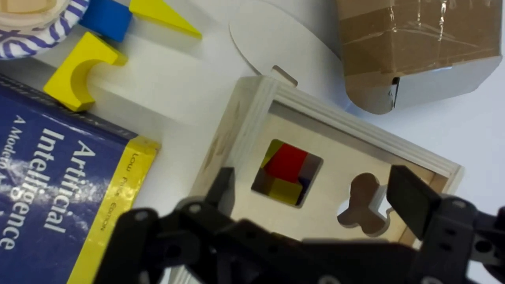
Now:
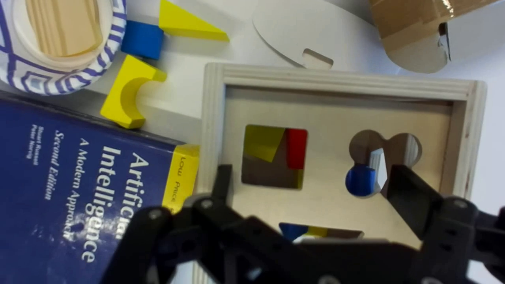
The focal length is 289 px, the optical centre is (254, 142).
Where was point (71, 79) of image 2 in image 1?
[11, 45]
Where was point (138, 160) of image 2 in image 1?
[83, 149]
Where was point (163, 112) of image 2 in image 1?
[117, 98]
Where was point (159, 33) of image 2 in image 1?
[128, 15]
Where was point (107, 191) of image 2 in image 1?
[40, 177]
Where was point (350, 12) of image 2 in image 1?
[321, 41]
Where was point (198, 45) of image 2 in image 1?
[167, 36]
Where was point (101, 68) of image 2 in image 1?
[53, 40]
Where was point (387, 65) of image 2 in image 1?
[343, 97]
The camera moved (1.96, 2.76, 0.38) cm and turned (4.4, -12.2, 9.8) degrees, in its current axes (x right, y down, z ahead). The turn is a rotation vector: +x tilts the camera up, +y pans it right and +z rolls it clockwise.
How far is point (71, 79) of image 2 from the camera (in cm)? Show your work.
Same point in image 1: (11, 45)
Lens distortion: small
Without the rotation = (11, 45) rotated by (-4.4, 12.2, -9.8) degrees = (95, 112)
Disparity in y = 112 - 79 = 33 px
Pixels from centre = 112 - 142 = -30 px
Depth = (focal length · move down - pixels from centre · move ahead) / disparity = (289 · 2.76 - (-30) · 0.38) / 33 = (797.64 - (-11.4)) / 33 = 809.04 / 33 = 24.5 cm
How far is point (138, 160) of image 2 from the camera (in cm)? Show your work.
Same point in image 1: (83, 149)
Lens distortion: small
Without the rotation = (83, 149) rotated by (-4.4, 12.2, -9.8) degrees = (162, 191)
Disparity in y = 191 - 160 = 31 px
Pixels from centre = 191 - 142 = 49 px
Depth = (focal length · move down - pixels from centre · move ahead) / disparity = (289 · 2.76 - 49 · 0.38) / 31 = (797.64 - 18.62) / 31 = 779.02 / 31 = 25.1 cm
